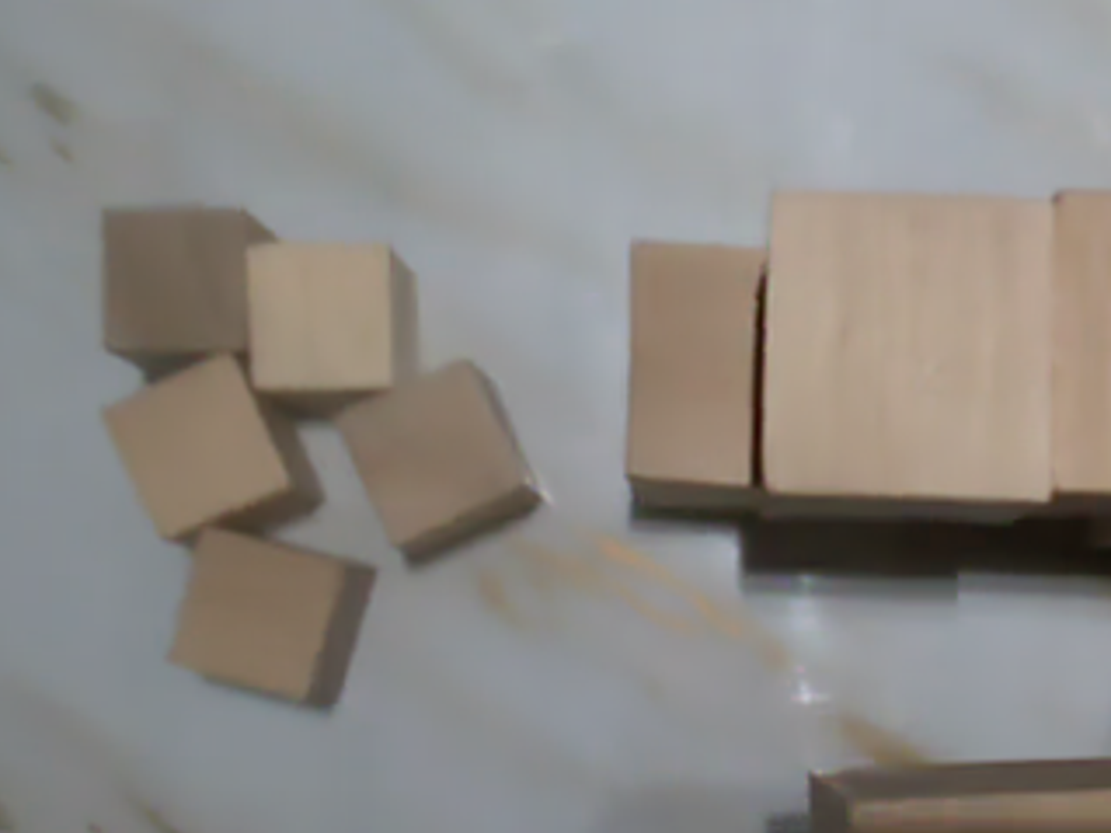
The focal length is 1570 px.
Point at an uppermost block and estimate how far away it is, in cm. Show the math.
Location: (172, 249)
Opposite edges: (188, 207), (188, 360)
Size in the image = 360 - 207 = 153 px
Actual size: about 3.2 cm
Distance = focal length * actual size / size in the image = 1570 * 3.2 / 153 = 32.8 cm
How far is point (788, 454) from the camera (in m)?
0.261
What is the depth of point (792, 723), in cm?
35.5
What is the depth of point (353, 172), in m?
0.356
